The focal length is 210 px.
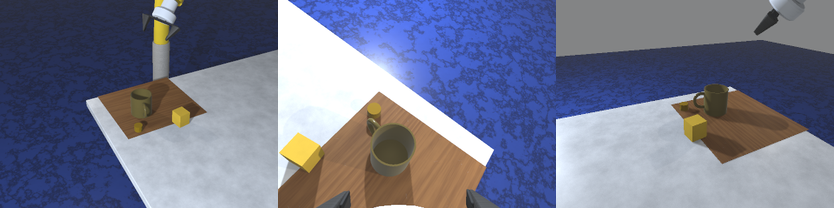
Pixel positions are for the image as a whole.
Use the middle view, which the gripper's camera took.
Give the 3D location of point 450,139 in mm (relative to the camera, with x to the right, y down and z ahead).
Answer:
(76, 80, 483)

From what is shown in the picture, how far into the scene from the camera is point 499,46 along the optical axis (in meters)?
1.678

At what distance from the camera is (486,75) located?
1491 millimetres

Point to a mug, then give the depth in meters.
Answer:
[391, 148], 0.443 meters

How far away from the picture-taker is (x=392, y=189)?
0.408 meters

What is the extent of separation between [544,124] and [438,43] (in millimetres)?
909

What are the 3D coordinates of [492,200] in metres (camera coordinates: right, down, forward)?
(0.378, 0.488, 1.067)

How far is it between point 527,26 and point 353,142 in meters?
1.977

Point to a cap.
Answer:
[373,110]

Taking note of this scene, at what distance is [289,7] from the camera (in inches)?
23.30

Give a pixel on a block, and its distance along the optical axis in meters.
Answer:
[302, 152], 0.365 meters

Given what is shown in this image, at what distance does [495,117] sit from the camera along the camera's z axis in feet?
4.348

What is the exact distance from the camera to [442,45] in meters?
1.558

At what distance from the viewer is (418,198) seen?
40.8 centimetres

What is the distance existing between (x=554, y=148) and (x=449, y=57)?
88.7cm

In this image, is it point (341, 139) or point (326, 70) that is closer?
point (341, 139)

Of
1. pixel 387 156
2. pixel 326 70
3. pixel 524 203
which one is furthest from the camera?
pixel 524 203

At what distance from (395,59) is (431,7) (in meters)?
0.660

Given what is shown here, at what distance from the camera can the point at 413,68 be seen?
1.402 metres
